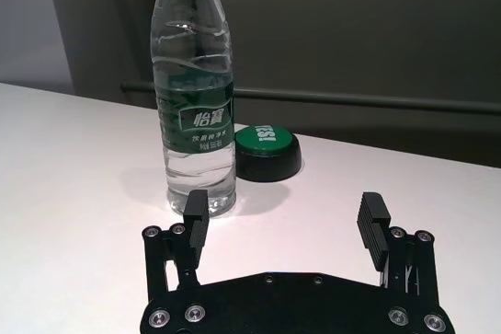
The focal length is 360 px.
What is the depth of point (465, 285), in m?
0.255
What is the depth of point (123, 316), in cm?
22.9
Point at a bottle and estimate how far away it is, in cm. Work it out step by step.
Position in the image: (189, 33)
Endpoints: (154, 75), (232, 71)
Size in pixels = √((232 - 154)² + (75 - 71)²) = 78 px
True size ≈ 5.6 cm
Depth = focal length × true size / size in pixels = 360 × 5.6 / 78 = 25.8 cm
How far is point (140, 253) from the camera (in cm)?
27.9
